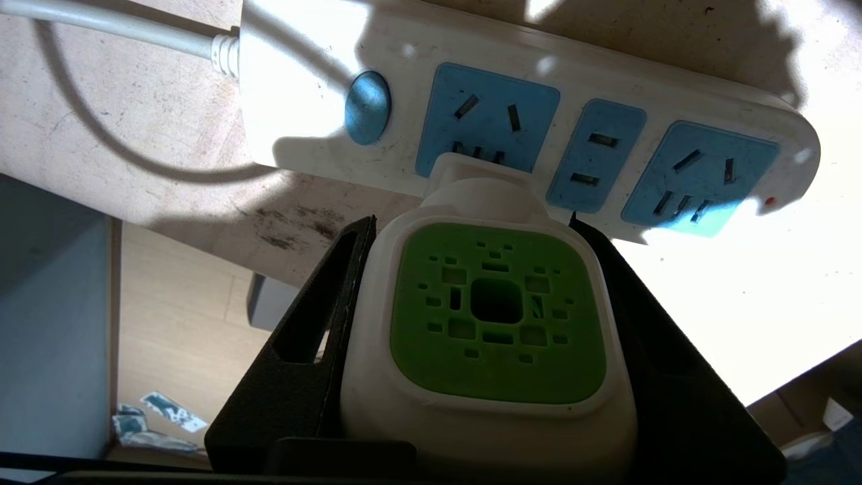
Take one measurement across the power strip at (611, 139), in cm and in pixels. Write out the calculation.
Physical size ≈ 17.2 cm
Edge pixels: (240, 61), (812, 182)
Size in the image = √((812 - 240)² + (182 - 61)²) = 585 px
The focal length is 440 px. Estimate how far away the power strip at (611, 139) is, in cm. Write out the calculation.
Depth = focal length · physical size / size in the image = 440 · 17.2 / 585 = 12.9 cm
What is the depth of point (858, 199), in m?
0.162
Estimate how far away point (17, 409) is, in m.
0.950
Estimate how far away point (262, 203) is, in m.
0.174
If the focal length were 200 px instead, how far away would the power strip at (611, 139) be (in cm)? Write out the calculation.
Depth = focal length · physical size / size in the image = 200 · 17.2 / 585 = 5.9 cm
